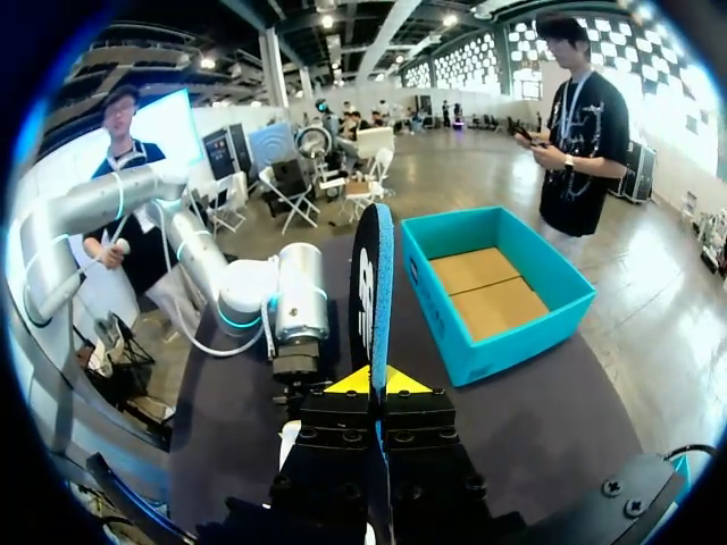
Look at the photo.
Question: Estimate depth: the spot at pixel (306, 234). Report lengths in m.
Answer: 2.573

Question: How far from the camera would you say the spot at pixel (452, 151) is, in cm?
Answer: 486.0

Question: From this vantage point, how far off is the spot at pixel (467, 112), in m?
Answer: 5.598

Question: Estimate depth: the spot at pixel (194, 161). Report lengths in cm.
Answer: 123.0

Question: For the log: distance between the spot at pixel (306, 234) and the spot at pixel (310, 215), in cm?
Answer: 48.3

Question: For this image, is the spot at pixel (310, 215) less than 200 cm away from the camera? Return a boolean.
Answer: false

